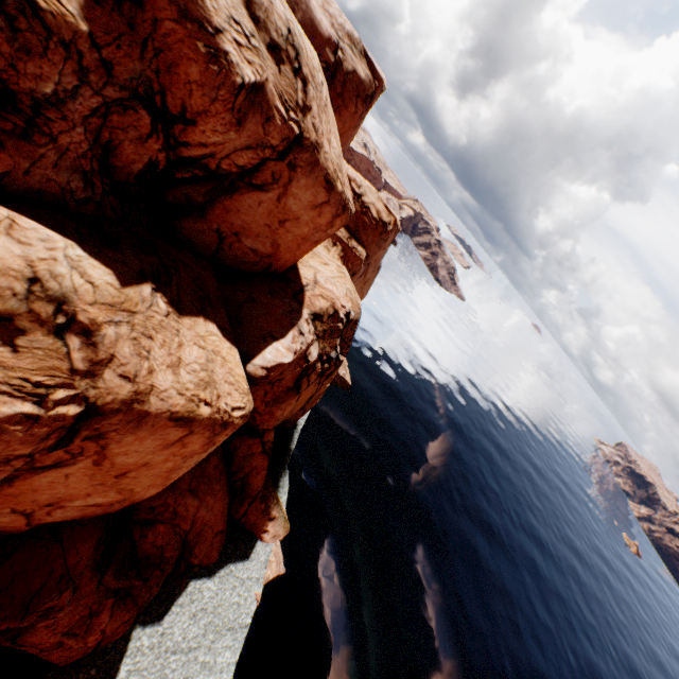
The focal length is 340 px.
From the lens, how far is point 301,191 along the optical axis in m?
20.5

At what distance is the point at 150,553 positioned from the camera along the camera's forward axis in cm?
1883

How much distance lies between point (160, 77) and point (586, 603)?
318ft

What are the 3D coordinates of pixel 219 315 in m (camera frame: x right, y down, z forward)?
(-6.48, -1.28, 18.27)

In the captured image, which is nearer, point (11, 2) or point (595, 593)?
point (11, 2)

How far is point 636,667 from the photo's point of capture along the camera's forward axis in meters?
64.4

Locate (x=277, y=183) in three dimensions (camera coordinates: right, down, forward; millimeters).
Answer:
(-3548, -8945, 19406)

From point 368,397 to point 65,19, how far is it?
48155mm

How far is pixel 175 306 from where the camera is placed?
49.2 ft

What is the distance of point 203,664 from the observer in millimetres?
20953

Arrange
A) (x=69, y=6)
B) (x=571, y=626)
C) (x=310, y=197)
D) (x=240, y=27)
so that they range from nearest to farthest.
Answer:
(x=69, y=6) → (x=240, y=27) → (x=310, y=197) → (x=571, y=626)

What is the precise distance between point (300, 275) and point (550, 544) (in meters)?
77.5

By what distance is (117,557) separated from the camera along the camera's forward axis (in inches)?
688

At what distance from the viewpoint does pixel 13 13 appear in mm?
8984

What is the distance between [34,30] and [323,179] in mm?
13617

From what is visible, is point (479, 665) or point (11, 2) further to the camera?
point (479, 665)

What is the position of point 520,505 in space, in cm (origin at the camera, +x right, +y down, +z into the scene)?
(3710, 3405, 6962)

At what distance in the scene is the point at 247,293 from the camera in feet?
76.2

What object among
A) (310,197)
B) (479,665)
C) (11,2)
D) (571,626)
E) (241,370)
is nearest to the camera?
(11,2)

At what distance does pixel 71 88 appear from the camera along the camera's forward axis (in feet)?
36.4

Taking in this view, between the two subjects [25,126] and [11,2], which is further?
[25,126]

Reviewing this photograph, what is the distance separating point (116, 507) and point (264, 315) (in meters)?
13.4

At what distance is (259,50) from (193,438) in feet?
58.5
